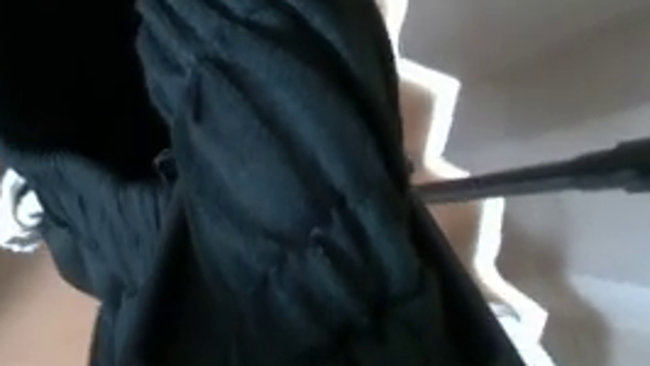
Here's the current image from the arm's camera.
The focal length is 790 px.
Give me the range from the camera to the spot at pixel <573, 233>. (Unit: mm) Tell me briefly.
1165mm or so.
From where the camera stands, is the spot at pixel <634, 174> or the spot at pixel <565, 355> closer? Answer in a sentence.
It's the spot at pixel <634, 174>.
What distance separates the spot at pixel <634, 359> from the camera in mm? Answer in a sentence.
The spot at pixel <634, 359> sits about 1116mm away.
